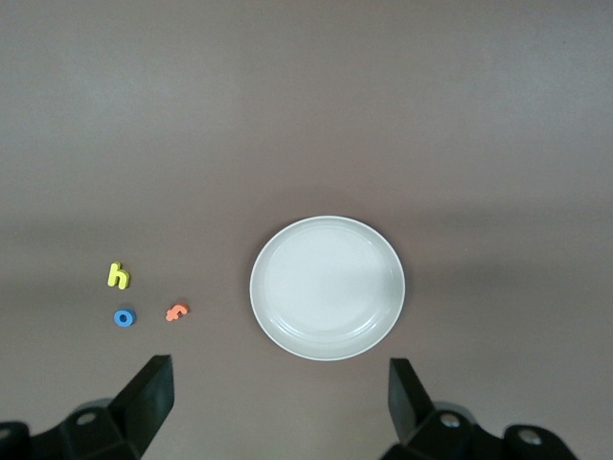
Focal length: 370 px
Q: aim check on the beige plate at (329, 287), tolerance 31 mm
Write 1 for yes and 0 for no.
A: 0
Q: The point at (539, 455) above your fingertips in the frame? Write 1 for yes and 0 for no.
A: 0
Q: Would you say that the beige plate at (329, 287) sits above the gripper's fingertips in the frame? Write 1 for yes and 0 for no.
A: 1
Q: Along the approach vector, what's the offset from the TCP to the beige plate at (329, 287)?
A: roughly 0.328 m
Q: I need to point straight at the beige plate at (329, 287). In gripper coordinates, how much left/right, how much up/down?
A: right 0.041 m; down 0.054 m
